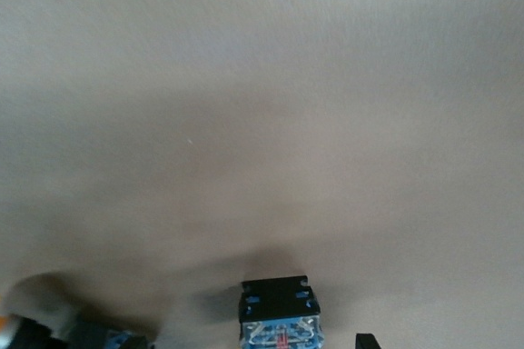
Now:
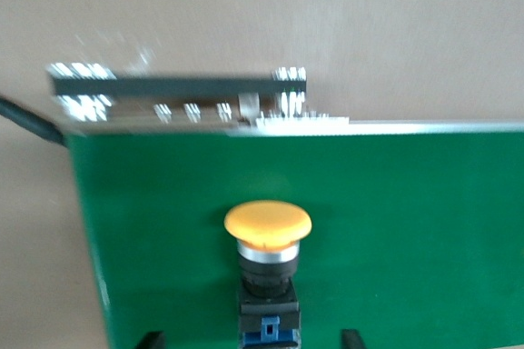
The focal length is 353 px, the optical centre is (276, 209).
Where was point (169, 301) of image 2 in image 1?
out of view
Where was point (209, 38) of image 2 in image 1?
out of view
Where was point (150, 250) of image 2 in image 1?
out of view
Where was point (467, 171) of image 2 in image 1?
out of view
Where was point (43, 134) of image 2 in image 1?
out of view
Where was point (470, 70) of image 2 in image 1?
out of view
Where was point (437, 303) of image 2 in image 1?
out of view
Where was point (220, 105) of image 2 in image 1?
out of view
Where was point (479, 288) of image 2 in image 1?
out of view
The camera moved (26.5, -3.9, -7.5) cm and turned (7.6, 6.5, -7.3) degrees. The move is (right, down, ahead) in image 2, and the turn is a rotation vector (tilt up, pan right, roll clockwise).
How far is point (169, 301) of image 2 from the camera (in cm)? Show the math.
In image 1: out of view, so can't triangulate
Depth ≈ 18.8 cm
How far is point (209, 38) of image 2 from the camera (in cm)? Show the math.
In image 1: out of view, so can't triangulate
Depth ≈ 21.2 cm
